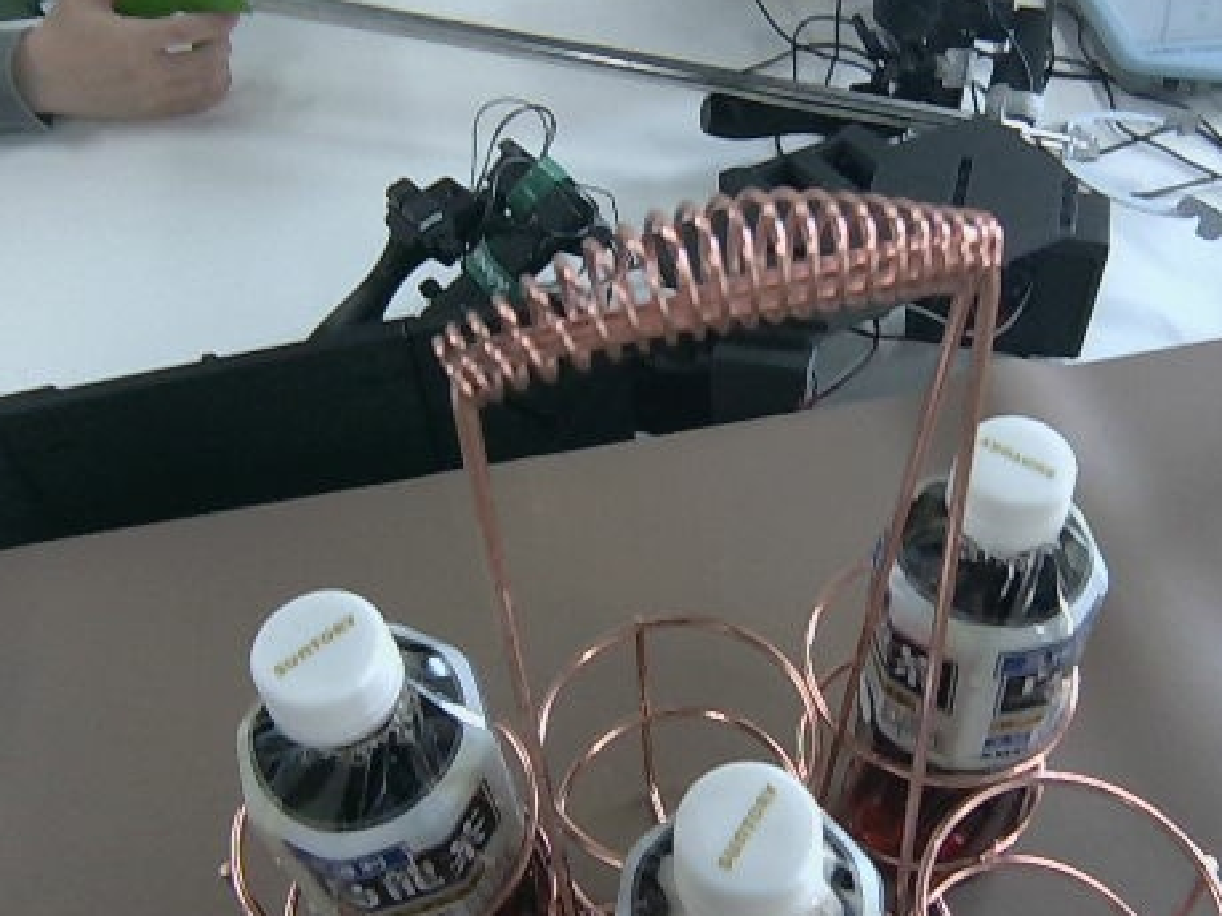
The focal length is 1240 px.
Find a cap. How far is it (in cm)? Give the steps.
Position in the image: (326, 656)
Opposite edges: (293, 600), (360, 736)
Size in pixels = √((360 - 293)² + (736 - 600)²) = 152 px
True size ≈ 3.4 cm
Distance from the camera = focal length × true size / size in pixels = 1240 × 3.4 / 152 = 27.7 cm
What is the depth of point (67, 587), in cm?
54.5
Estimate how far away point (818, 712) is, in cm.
38.7
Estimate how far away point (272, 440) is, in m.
0.603
